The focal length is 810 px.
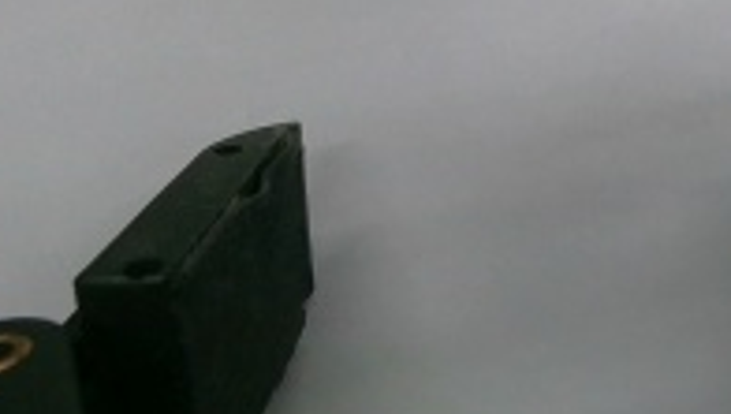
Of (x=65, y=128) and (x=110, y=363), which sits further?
(x=65, y=128)

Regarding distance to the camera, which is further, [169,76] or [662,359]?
[169,76]

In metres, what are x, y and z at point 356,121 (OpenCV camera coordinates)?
(-0.001, -0.013, 0.120)

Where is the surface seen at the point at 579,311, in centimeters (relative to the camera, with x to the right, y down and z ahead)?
(2.8, 1.4, 10.4)

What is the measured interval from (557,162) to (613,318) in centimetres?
2.4

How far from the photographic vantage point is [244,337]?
77 mm

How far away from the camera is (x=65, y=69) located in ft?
0.426

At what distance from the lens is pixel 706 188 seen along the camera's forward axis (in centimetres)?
10.8

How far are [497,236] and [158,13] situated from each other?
6.6 cm

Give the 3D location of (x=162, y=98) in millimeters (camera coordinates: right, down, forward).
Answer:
(-30, -16, 126)

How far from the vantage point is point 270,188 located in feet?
0.268

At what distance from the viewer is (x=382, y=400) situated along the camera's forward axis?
0.103 meters

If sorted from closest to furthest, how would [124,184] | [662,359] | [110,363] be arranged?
[110,363], [662,359], [124,184]

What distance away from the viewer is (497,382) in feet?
0.333

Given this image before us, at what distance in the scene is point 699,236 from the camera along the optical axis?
0.105m

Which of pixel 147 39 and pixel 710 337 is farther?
pixel 147 39

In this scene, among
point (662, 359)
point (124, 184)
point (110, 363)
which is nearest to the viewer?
point (110, 363)

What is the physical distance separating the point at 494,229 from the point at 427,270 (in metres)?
0.011

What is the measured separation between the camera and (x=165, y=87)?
0.414 ft

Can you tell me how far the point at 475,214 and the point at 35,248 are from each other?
6.0cm

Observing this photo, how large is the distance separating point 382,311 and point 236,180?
3.6 centimetres

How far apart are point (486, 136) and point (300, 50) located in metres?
0.032

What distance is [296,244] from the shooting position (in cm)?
9.0
